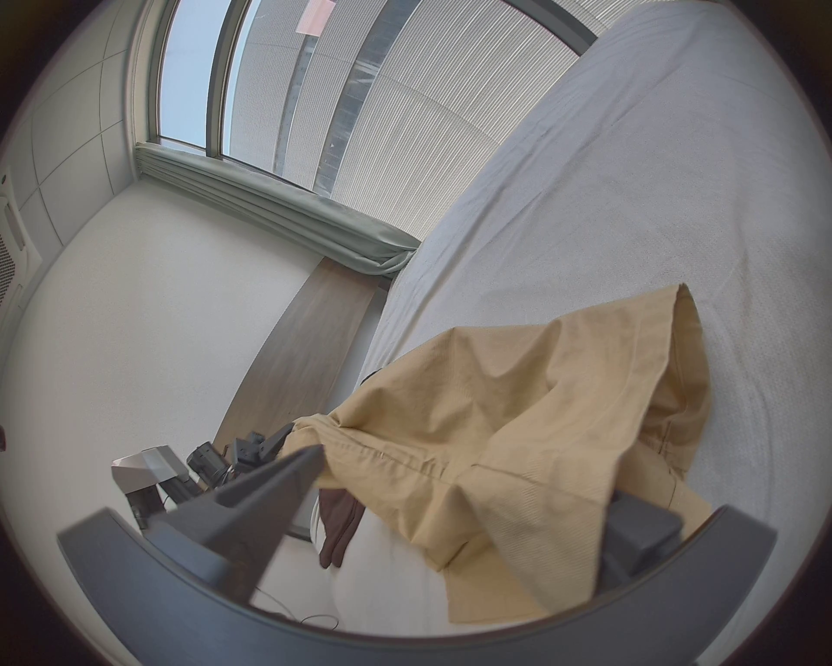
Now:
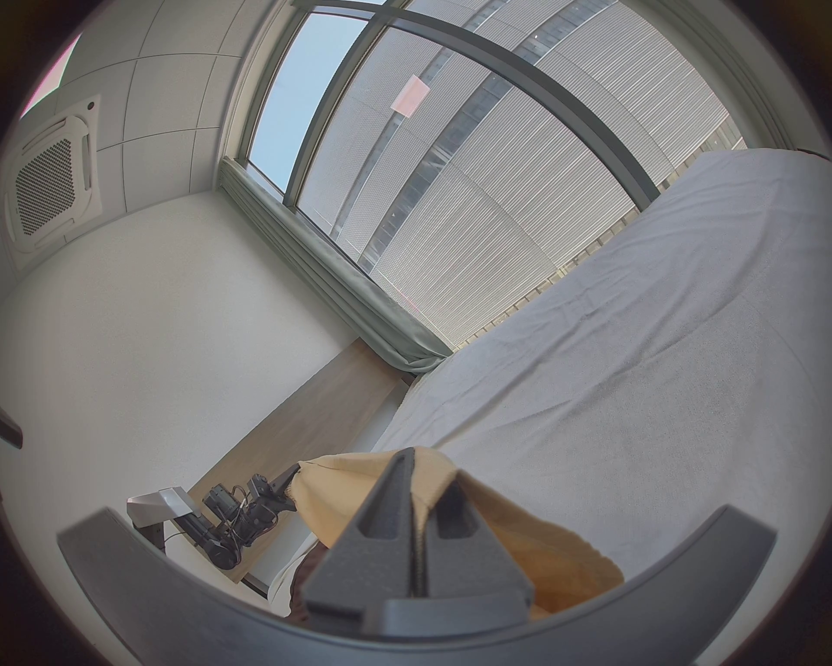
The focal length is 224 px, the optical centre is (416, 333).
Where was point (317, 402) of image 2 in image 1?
[300, 329]
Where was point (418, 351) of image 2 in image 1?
[387, 251]
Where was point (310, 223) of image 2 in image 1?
[241, 163]
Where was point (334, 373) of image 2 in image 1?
[309, 297]
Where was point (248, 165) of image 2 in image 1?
[162, 140]
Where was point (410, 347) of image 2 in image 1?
[378, 248]
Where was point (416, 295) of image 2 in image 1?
[369, 194]
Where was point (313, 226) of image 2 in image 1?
[246, 165]
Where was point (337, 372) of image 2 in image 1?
[311, 296]
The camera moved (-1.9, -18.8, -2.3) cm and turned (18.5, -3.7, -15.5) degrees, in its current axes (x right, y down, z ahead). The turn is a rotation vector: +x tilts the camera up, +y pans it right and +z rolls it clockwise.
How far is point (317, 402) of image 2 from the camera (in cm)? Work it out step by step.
Same point in image 1: (300, 329)
Lens distortion: too large to triangulate
Depth ≈ 109.3 cm
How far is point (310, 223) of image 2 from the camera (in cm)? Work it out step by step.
Same point in image 1: (241, 163)
Lens distortion: too large to triangulate
Depth ≈ 144.1 cm
